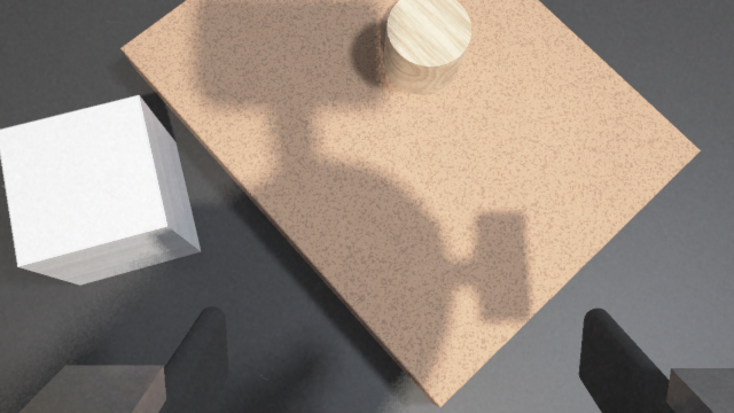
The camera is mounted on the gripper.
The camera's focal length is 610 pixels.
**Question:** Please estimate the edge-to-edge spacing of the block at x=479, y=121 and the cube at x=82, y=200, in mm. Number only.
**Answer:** 8

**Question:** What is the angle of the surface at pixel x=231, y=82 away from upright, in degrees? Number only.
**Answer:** 90

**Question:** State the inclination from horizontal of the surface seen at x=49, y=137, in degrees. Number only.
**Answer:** 0

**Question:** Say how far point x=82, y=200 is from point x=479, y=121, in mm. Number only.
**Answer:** 154

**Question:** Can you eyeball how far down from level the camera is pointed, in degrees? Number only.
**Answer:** 75

